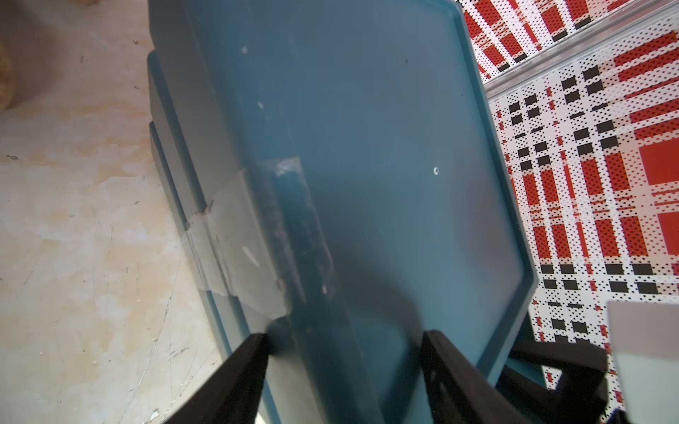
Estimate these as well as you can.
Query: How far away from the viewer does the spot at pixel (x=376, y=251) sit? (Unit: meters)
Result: approximately 0.093 meters
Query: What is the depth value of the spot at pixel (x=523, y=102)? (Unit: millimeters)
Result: approximately 596 millimeters
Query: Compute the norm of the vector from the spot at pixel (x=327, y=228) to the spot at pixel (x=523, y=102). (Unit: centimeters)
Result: approximately 74.2 centimeters
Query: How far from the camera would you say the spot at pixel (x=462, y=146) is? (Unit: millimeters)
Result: approximately 158 millimeters
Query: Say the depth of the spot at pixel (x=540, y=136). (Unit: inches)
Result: approximately 22.3 inches
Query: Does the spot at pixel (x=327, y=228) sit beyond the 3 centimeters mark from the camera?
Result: yep
